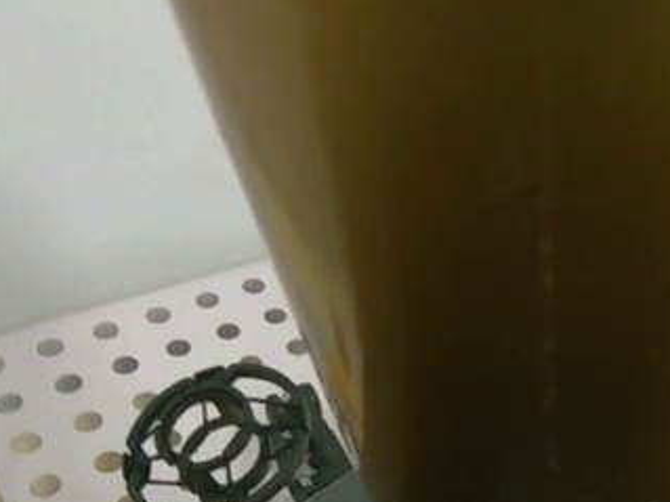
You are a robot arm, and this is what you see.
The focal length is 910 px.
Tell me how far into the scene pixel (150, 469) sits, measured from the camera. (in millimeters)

~513mm

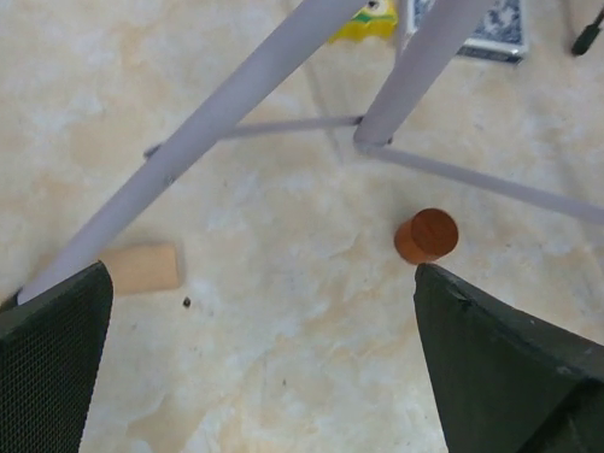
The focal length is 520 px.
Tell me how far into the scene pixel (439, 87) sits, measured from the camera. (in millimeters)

~372mm

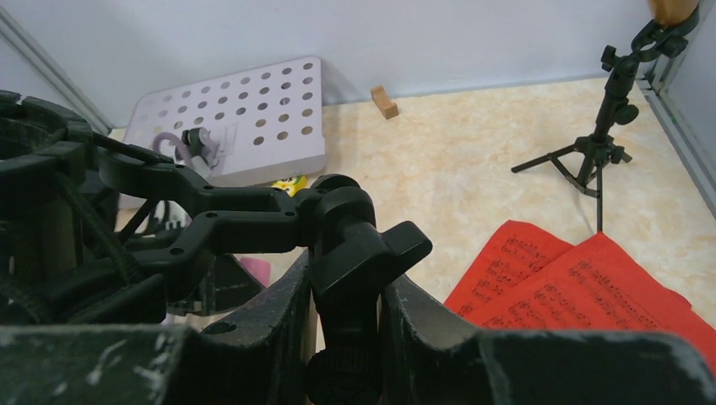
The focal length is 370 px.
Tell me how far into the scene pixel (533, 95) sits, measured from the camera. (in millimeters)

~640mm

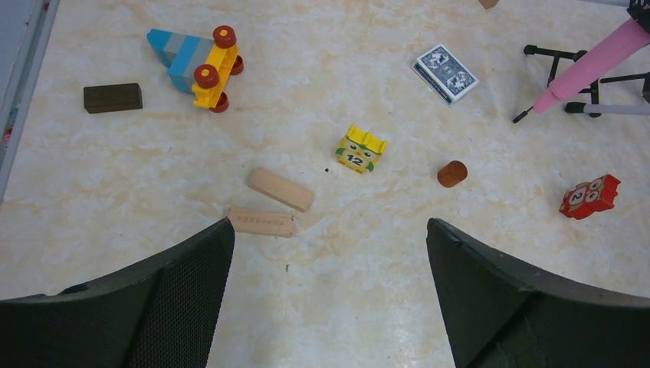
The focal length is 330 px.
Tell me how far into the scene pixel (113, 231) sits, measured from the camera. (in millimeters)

~357mm

